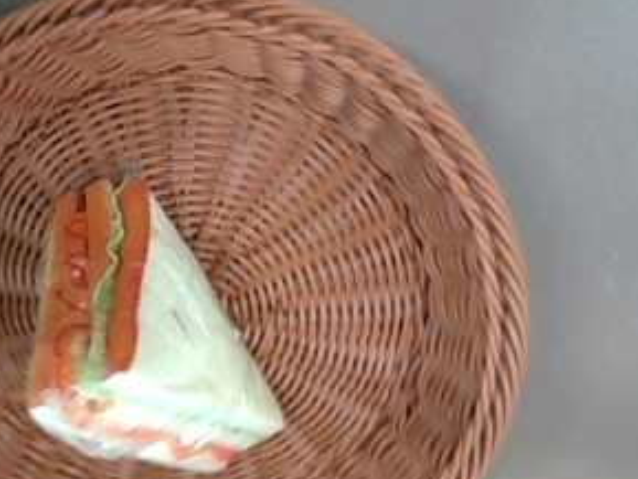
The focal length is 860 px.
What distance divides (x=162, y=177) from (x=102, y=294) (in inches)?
3.29

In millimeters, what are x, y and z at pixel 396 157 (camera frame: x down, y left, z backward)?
(-34, -31, -370)

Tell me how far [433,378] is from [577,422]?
0.083 meters

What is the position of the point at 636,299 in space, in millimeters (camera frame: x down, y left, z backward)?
(28, -145, -412)

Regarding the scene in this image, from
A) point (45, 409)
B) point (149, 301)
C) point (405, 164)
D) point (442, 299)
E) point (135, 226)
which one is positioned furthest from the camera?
point (442, 299)

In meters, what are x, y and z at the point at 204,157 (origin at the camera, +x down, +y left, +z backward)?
(-0.036, 0.052, -0.382)

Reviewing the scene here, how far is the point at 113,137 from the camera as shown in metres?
0.379

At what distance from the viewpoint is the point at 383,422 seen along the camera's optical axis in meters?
0.417

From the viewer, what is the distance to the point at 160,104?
14.88 inches

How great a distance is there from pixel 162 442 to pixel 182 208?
4.18 inches

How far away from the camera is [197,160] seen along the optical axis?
382 millimetres

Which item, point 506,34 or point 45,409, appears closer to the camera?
point 45,409

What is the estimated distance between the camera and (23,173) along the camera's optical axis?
388 mm

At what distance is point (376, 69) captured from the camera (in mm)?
334

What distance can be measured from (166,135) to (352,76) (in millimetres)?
95

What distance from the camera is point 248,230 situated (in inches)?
15.24

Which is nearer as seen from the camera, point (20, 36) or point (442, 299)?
point (20, 36)

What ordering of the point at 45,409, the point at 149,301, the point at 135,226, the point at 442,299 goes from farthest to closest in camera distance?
the point at 442,299
the point at 135,226
the point at 149,301
the point at 45,409

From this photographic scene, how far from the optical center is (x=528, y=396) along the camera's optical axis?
426 mm

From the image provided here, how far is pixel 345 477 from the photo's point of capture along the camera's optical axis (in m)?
0.419

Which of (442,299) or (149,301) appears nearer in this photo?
(149,301)

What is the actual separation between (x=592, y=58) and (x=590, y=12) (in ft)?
0.062

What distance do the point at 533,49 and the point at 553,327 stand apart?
0.128 m
